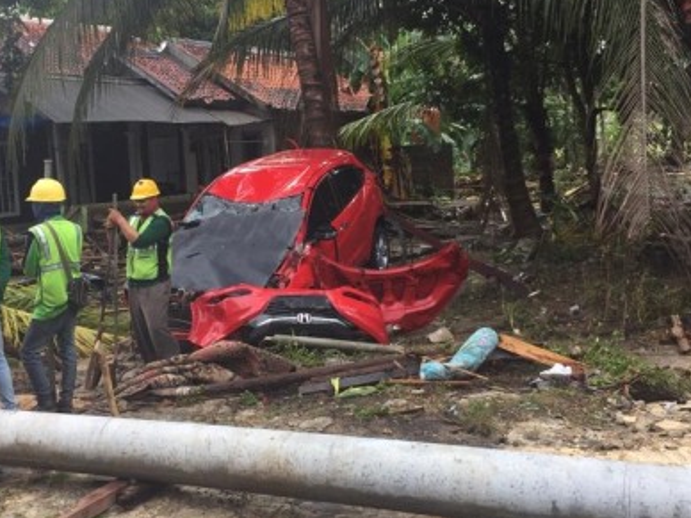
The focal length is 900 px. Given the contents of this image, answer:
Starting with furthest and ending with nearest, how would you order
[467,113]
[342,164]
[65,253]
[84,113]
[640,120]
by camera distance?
1. [467,113]
2. [84,113]
3. [342,164]
4. [640,120]
5. [65,253]

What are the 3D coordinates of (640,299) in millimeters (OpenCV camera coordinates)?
(2678, 371, 8266)

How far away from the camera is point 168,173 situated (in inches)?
857

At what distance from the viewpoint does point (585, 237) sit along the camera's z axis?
11574mm

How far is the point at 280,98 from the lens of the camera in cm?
2172

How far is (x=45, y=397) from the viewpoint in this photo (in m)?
5.97

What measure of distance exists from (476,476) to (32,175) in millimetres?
16351

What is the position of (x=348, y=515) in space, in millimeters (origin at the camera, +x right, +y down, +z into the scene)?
(12, 1242, 4398)

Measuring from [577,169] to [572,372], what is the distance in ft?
58.7

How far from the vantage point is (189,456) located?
14.4 ft

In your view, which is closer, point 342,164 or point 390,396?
point 390,396

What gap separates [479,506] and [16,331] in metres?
5.55

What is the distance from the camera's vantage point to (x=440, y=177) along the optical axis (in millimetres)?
25190

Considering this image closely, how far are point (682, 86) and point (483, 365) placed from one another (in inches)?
114

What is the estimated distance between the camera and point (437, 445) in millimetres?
4049

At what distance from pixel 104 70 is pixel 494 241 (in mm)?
6555

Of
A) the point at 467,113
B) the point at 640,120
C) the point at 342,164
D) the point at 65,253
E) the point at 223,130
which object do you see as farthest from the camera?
the point at 223,130

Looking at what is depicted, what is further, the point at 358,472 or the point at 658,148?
the point at 658,148

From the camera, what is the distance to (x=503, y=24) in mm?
12971

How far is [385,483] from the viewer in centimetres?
397

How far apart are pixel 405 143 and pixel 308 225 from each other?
1396 cm

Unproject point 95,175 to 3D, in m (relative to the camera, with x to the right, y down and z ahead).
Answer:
(-5.45, -1.82, 19.47)

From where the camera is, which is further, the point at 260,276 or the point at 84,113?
the point at 84,113
